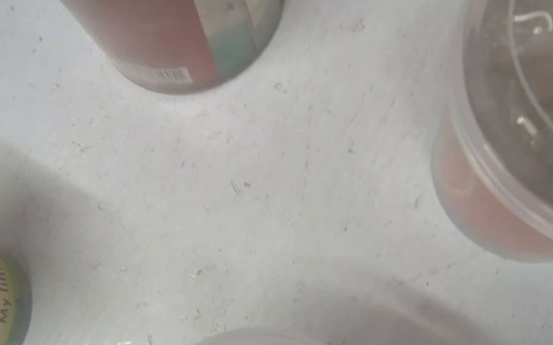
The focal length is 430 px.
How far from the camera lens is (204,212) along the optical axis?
16.2 cm

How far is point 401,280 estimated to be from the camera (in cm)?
14.9

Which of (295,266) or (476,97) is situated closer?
(476,97)

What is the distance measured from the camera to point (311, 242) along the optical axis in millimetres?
155

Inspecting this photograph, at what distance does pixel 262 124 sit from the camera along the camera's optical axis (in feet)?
0.560

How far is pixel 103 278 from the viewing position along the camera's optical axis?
0.514 ft

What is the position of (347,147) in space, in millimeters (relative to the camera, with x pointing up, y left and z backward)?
(7, -26, -165)

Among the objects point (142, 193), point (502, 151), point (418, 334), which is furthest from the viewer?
point (142, 193)

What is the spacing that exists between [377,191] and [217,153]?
0.061m

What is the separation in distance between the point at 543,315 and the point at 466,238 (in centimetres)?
3.1

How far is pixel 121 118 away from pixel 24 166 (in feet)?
0.152

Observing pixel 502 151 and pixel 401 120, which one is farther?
pixel 401 120

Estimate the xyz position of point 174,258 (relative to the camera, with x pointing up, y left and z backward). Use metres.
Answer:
(-0.031, 0.038, -0.157)

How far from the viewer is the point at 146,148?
0.172m

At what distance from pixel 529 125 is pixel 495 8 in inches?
1.06

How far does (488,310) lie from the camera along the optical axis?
0.144 m

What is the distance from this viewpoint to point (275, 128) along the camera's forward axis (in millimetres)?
170

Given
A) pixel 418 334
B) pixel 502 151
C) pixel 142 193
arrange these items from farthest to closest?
pixel 142 193, pixel 418 334, pixel 502 151

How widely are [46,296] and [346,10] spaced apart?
158 mm

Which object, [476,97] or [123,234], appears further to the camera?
[123,234]

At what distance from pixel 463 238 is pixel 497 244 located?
0.015 metres

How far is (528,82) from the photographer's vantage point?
10.1cm

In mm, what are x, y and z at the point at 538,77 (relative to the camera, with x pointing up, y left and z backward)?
(18, -55, -101)
